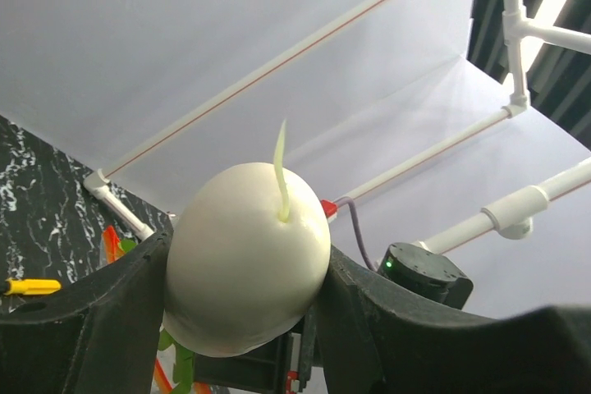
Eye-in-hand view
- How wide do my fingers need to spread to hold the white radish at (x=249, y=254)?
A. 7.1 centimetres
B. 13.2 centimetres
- A
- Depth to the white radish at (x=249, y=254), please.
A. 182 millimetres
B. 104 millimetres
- B
